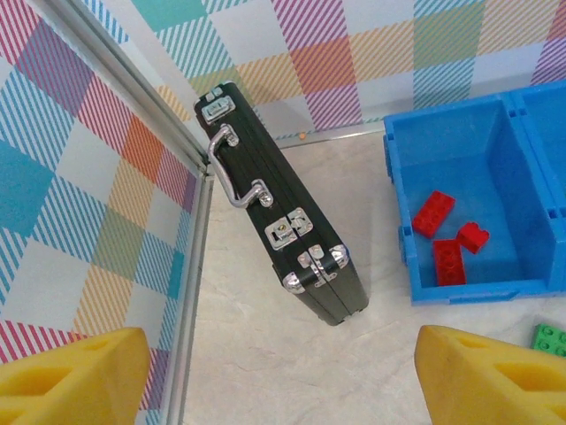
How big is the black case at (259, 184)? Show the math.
Actual size ≈ 33.2 cm
Endpoints: (201, 97), (346, 315)
Size in pixels = sqrt((346 - 201)^2 + (315 - 97)^2) = 262 px
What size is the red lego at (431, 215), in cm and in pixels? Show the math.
Actual size ≈ 6.6 cm
Endpoints: (419, 233), (446, 195)
Size in pixels = sqrt((446 - 419)^2 + (233 - 195)^2) = 47 px
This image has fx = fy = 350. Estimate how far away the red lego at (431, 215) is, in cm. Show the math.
Depth = focal length * actual size / size in pixels = 350 * 6.6 / 47 = 49.1 cm
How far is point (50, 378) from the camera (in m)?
0.070
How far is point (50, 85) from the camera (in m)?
0.426
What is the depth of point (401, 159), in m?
0.533
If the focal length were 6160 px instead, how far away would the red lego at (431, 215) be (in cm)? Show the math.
Depth = focal length * actual size / size in pixels = 6160 * 6.6 / 47 = 865.0 cm
